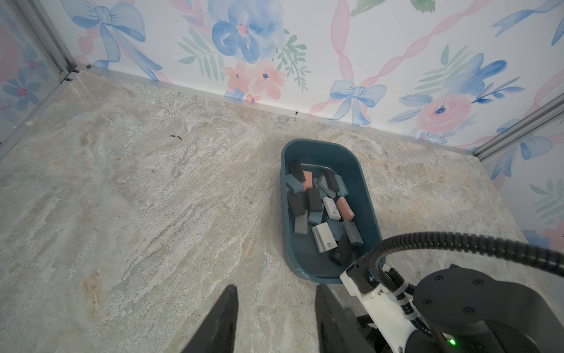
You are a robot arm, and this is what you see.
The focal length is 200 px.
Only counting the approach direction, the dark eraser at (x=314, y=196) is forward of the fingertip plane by 27 cm.
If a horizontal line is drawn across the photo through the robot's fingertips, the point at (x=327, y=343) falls below it.
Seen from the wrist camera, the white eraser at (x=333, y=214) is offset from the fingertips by 11 cm to the right.
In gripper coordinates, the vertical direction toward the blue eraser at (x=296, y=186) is down.
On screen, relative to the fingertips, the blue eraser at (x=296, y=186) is higher.
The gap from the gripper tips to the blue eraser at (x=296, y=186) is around 29 cm.
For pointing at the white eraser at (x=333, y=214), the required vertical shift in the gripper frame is down.
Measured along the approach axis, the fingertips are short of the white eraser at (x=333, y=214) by 25 cm.
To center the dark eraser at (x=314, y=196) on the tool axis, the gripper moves 7 cm to the right and 11 cm down.
